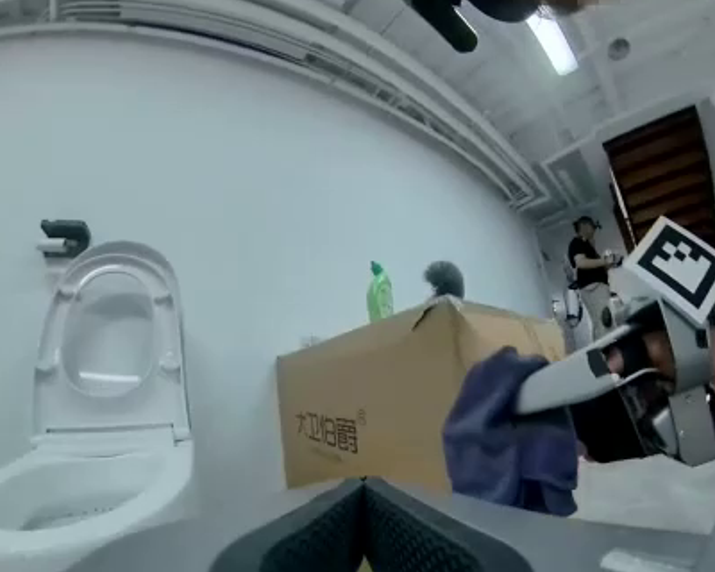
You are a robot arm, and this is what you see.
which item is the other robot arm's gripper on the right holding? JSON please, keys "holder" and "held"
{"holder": "robot gripper on the right", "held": "dark purple-blue cloth"}

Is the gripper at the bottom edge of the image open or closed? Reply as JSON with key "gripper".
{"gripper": "closed"}

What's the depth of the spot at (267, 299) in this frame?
41.9in

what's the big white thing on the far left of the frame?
It's a toilet with its lid up.

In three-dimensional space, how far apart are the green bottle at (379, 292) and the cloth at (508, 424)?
23.5in

